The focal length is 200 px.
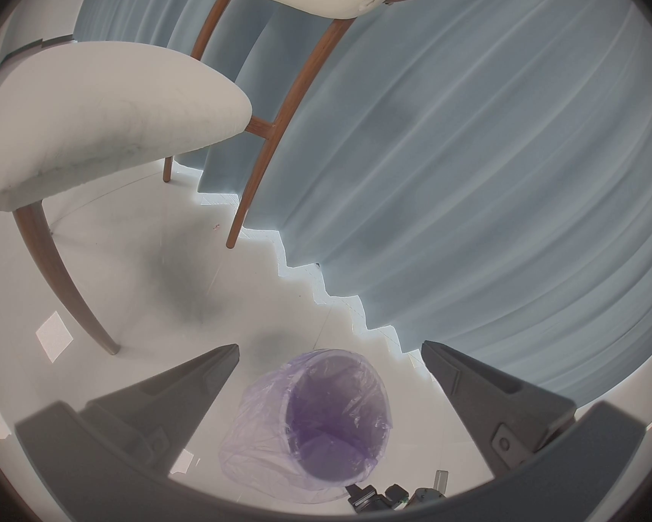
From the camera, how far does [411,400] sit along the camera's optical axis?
0.68 meters

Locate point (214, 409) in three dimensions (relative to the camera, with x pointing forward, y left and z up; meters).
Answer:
(0.349, 0.249, -0.338)

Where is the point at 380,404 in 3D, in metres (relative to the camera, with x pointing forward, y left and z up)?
(0.324, -0.103, -0.275)

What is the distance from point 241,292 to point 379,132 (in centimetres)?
54.6

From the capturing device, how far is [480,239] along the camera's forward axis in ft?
1.50

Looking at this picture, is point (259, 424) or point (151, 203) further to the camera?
point (151, 203)

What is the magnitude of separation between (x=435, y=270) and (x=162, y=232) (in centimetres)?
81.5

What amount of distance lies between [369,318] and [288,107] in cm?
68.3

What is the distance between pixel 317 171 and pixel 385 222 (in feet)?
0.80

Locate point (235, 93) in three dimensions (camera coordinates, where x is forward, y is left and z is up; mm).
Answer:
(206, 129, 234)

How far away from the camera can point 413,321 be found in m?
0.74

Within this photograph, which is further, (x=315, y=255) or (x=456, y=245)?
(x=315, y=255)

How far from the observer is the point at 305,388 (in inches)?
11.00

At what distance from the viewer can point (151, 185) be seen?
491 millimetres

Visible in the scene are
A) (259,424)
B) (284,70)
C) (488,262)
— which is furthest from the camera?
(488,262)

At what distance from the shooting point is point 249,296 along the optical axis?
1.779ft

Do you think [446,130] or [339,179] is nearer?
[446,130]

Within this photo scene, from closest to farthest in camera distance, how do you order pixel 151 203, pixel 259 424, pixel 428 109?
1. pixel 259 424
2. pixel 428 109
3. pixel 151 203

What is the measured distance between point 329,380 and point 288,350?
23.5cm

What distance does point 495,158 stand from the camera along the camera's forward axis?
298mm

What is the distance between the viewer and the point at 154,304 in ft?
1.22

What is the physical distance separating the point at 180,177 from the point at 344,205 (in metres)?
0.60

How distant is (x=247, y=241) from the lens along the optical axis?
637 mm
